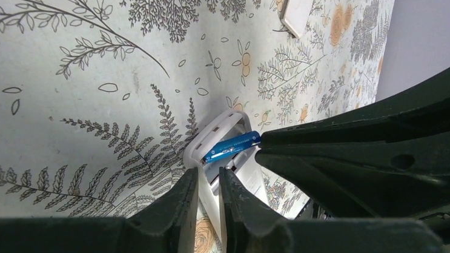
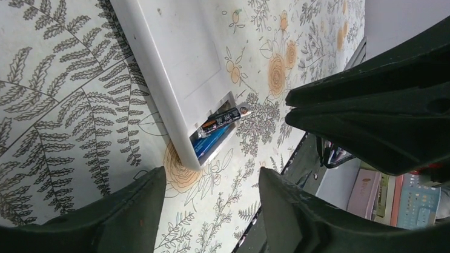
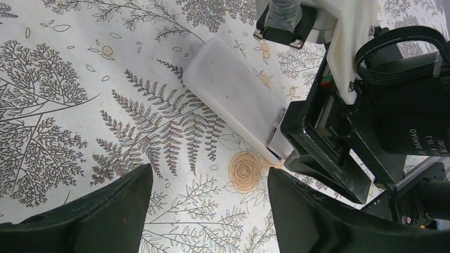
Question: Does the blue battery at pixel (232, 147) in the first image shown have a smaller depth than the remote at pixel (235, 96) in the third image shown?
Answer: Yes

